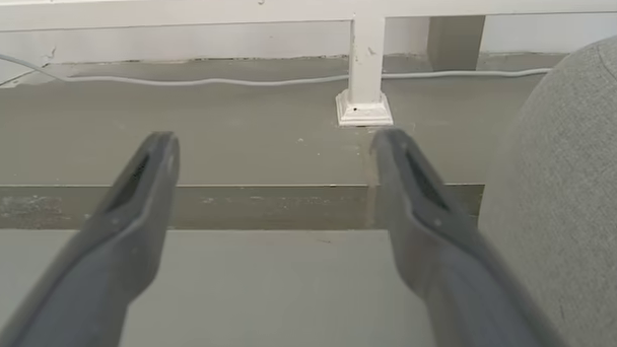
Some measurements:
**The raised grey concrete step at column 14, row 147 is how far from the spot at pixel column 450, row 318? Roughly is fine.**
71 cm

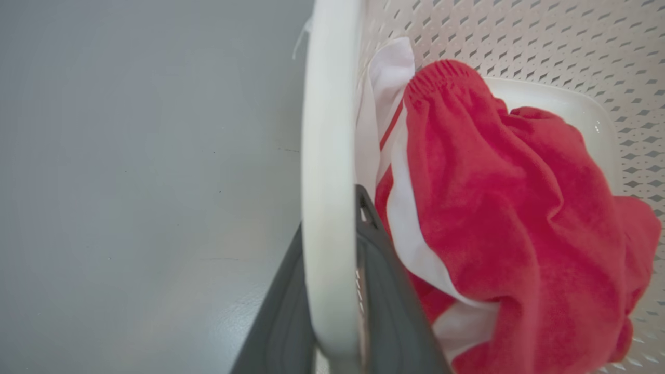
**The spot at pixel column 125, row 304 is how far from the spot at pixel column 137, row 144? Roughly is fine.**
13 cm

